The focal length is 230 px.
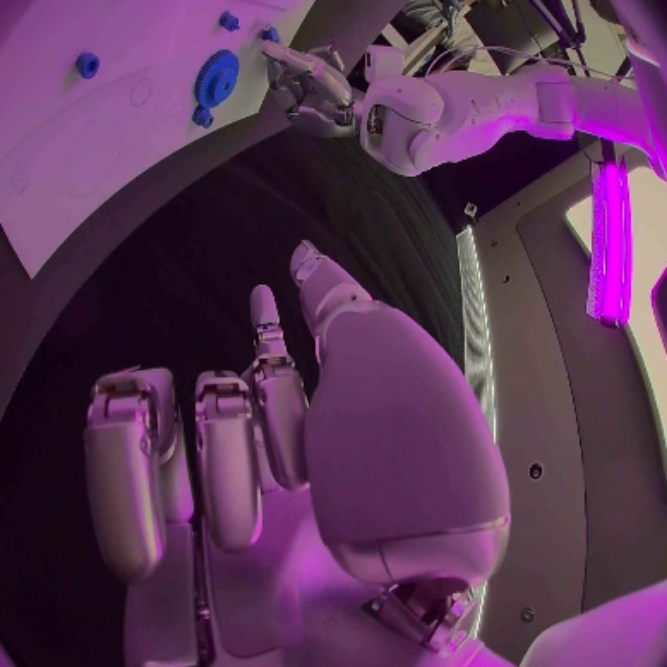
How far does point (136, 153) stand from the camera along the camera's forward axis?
158 mm

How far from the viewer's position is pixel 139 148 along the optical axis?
0.517 ft

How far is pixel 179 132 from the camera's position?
0.662 ft

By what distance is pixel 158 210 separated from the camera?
27.3 cm

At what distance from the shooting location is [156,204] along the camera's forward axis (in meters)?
0.266
